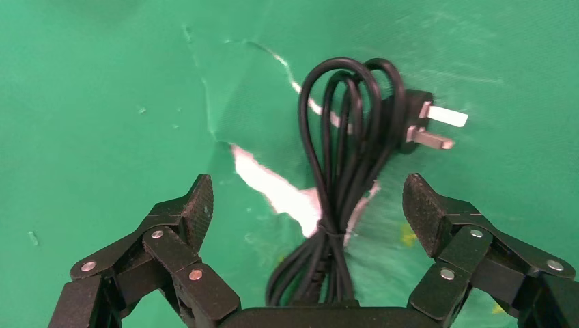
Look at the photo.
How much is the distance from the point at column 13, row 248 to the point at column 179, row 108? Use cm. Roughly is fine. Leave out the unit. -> 26
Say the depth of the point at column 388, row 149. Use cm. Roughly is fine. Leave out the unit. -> 16
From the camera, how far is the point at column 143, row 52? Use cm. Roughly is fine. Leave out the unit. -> 22
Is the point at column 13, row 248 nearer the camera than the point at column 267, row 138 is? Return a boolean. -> False
